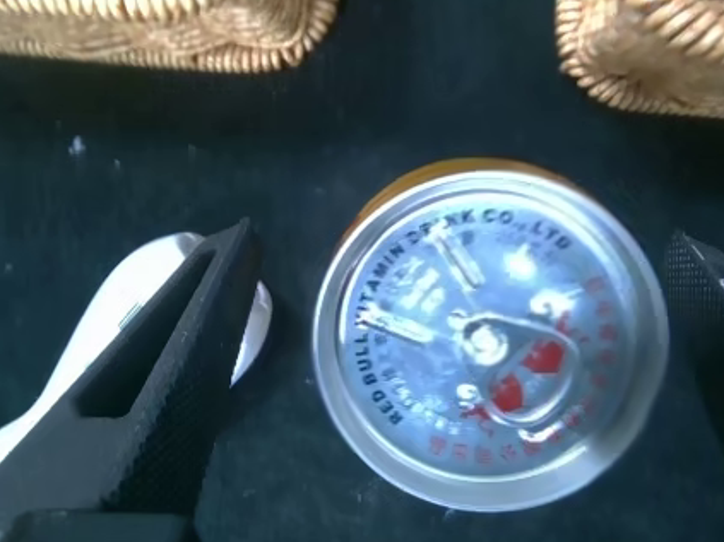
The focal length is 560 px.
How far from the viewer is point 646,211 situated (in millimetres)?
166

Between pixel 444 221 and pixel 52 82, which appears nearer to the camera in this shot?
pixel 444 221

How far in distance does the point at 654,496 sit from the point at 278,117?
7.08 inches

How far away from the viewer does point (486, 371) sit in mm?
96

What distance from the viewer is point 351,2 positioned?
0.576 ft

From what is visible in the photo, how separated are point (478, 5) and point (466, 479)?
14.0 centimetres

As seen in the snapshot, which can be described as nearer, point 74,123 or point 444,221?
point 444,221

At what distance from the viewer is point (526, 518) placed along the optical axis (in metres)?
0.188

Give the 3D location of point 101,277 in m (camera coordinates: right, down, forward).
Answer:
(-0.092, 0.003, 0.207)

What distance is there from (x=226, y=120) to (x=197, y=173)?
0.021m

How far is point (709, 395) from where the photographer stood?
9.9 cm

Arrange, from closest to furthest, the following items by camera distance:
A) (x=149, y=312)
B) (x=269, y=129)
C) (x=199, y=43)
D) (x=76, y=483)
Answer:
(x=76, y=483)
(x=149, y=312)
(x=199, y=43)
(x=269, y=129)

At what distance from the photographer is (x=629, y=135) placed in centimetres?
16.4

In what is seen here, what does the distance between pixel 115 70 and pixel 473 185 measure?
0.153 m

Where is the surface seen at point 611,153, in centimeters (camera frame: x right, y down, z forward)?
(7.8, -3.7, 16.6)

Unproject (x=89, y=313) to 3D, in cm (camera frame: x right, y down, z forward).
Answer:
(-7.8, 1.2, 16.8)

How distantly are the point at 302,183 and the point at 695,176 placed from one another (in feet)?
0.411

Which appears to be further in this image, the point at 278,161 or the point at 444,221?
the point at 278,161

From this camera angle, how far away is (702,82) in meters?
0.122

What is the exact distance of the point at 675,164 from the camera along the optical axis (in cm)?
16.3

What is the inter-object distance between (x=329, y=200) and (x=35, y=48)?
0.347 feet

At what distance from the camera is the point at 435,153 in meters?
0.178

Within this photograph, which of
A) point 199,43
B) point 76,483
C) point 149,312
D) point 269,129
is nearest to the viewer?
point 76,483
